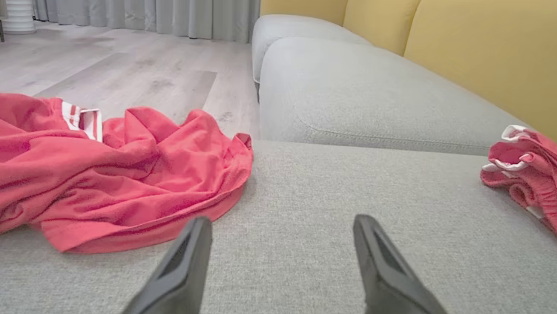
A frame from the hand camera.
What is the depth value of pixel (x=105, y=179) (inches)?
9.7 inches
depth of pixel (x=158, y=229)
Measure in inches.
9.3 inches
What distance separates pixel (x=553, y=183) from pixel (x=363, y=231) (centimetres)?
28.3 centimetres
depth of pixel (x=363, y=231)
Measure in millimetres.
98 millimetres
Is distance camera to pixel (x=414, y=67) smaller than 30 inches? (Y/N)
N
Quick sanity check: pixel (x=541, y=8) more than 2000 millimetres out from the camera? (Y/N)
N
